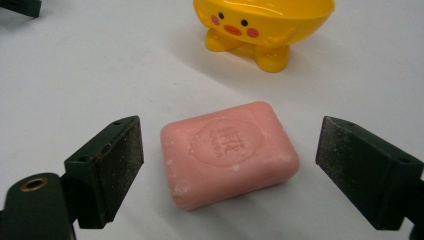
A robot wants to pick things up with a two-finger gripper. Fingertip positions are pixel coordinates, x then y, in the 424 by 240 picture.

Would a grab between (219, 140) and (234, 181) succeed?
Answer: No

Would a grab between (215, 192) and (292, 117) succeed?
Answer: No

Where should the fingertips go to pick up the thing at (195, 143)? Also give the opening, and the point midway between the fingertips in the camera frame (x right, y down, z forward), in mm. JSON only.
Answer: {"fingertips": [[214, 108], [240, 232]], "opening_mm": 89, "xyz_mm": [9, 27, 146]}

